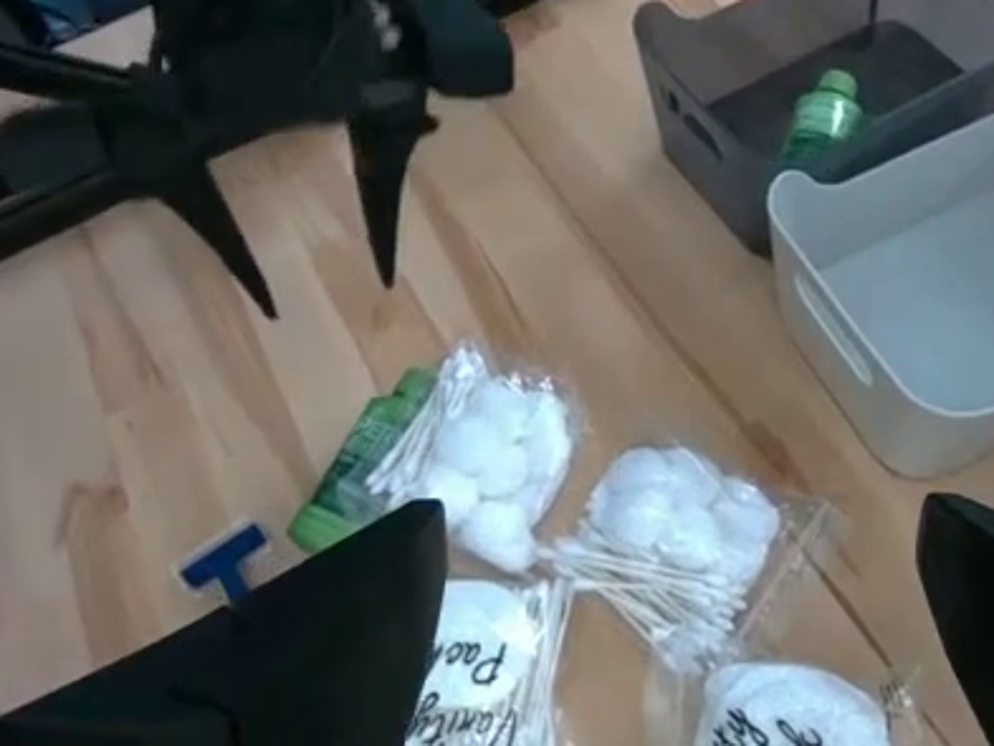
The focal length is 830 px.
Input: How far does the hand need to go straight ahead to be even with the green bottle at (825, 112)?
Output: The along-axis distance from the fingertips to the green bottle at (825, 112) works out to 37.0 centimeters.
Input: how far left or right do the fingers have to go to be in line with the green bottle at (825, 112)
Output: To be in line with the green bottle at (825, 112), the fingertips should slide 9.6 centimeters right.
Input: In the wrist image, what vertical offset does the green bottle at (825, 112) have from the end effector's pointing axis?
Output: In the gripper's frame, the green bottle at (825, 112) sits relative to its pointing line, up or down, at 4.7 centimeters up.
